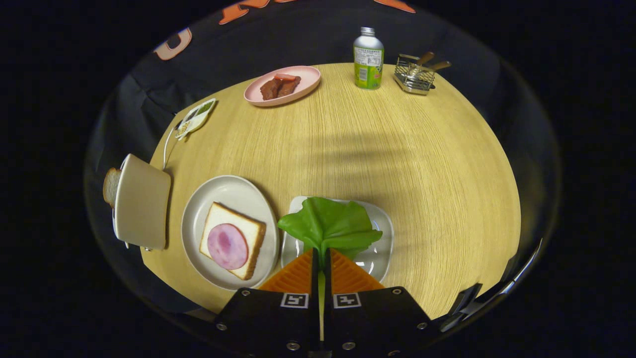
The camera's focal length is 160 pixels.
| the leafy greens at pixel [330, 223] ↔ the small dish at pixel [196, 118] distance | 529 mm |
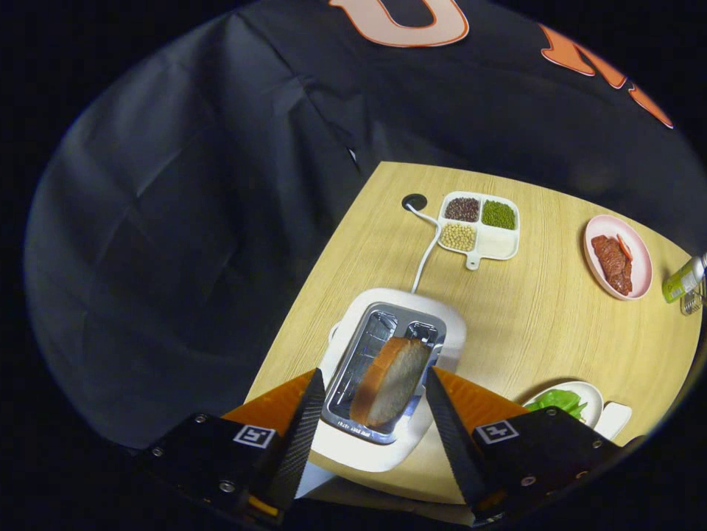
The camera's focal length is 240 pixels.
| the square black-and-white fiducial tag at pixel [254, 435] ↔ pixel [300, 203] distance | 815 mm |
